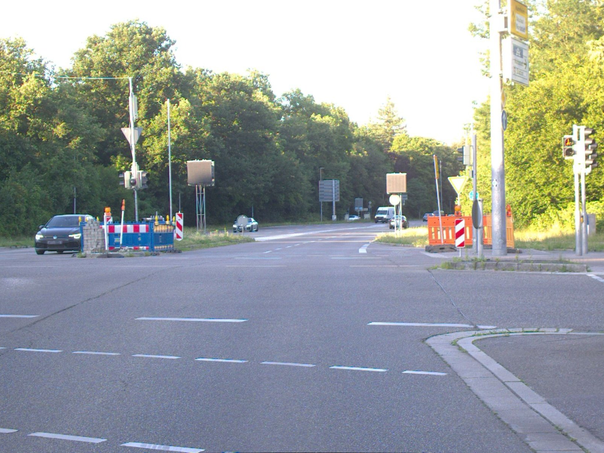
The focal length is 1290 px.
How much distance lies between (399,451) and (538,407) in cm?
206

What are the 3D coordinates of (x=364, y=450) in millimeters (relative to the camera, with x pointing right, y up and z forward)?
(379, -1361, 7907)

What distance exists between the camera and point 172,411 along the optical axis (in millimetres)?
9230

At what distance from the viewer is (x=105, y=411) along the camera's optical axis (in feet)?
30.5

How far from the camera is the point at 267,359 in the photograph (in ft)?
40.0

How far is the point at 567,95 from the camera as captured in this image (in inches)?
2487

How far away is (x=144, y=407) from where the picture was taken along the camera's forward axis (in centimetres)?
951

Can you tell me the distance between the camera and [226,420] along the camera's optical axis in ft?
29.2

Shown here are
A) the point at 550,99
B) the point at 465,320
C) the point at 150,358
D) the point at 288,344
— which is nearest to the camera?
the point at 150,358

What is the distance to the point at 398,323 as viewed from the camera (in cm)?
1539

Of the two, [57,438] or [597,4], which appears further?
[597,4]

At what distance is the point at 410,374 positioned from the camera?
11.0m

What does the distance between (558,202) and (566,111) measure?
4487mm

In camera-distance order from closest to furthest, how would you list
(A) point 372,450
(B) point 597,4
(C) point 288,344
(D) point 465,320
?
1. (A) point 372,450
2. (C) point 288,344
3. (D) point 465,320
4. (B) point 597,4

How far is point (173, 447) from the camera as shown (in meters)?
7.98

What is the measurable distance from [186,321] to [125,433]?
7.53m

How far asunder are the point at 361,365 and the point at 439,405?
7.08 ft

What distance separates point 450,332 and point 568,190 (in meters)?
48.0

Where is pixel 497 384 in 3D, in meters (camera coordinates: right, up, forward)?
(1.60, -1.28, 10.59)

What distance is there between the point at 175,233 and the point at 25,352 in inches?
1194

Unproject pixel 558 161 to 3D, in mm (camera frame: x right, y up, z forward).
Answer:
(12368, 3117, 62315)

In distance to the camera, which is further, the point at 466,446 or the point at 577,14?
the point at 577,14
